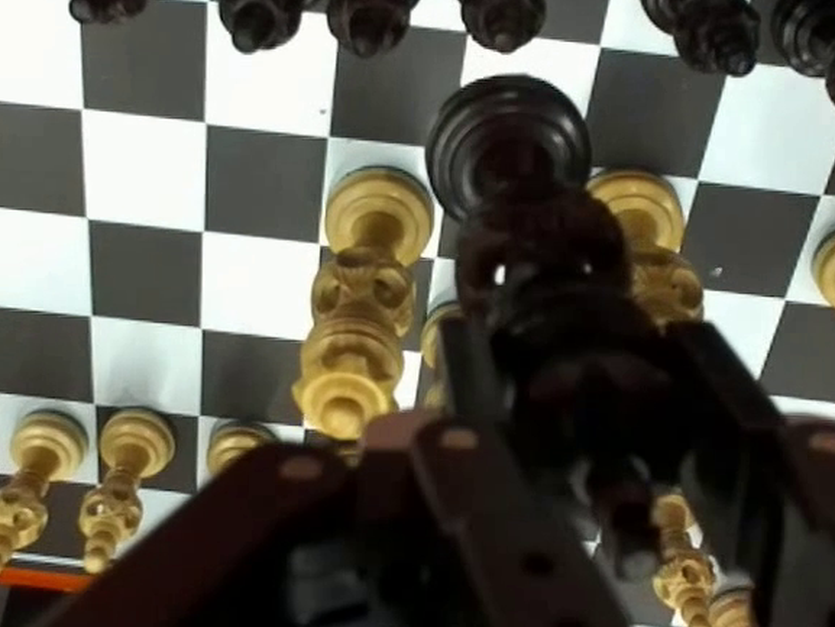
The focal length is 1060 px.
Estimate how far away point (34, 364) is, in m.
0.389
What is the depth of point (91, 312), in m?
0.376
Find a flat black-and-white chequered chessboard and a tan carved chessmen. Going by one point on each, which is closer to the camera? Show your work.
Flat black-and-white chequered chessboard: pixel (142, 171), depth ≈ 34.7 cm
Tan carved chessmen: pixel (362, 290), depth ≈ 29.3 cm
Compare the depths: 29.3 < 34.7
Closer to the camera: tan carved chessmen
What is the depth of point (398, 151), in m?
0.338
